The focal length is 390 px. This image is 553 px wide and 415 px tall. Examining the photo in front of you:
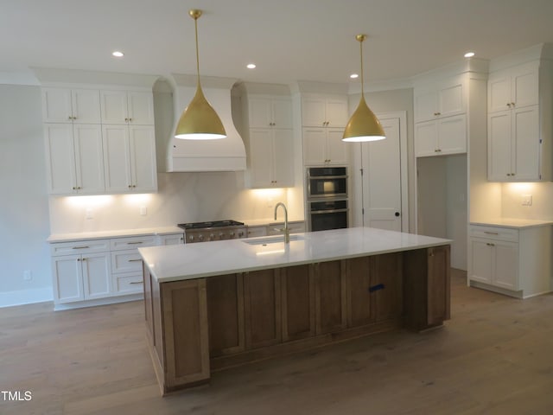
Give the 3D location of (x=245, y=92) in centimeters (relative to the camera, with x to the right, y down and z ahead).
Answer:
(-43, -162, 546)

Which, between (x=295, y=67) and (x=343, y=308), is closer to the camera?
(x=343, y=308)

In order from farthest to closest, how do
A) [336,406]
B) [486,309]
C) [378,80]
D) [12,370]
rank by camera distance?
1. [378,80]
2. [486,309]
3. [12,370]
4. [336,406]

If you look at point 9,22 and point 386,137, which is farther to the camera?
point 386,137

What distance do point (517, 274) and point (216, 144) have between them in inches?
154

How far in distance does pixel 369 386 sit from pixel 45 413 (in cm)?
212

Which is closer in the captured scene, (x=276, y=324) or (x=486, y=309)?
(x=276, y=324)

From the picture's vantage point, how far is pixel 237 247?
336cm

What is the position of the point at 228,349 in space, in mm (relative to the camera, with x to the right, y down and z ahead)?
(-371, 1098, 2988)

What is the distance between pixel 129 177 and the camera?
16.3 ft

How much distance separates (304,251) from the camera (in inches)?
123

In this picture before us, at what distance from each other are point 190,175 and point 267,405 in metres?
3.62

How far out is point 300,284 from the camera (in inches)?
127

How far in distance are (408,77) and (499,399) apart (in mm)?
4209

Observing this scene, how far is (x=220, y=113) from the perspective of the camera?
5.11 meters

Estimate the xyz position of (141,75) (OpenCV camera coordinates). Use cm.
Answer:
(-169, -165, 484)

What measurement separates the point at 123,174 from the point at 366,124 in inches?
125

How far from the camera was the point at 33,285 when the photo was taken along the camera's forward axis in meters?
4.89

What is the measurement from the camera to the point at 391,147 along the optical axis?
558 centimetres

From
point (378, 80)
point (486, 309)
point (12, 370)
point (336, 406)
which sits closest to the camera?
point (336, 406)

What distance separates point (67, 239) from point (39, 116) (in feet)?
5.39

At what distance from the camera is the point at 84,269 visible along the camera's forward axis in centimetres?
455

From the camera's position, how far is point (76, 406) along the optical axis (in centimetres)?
253
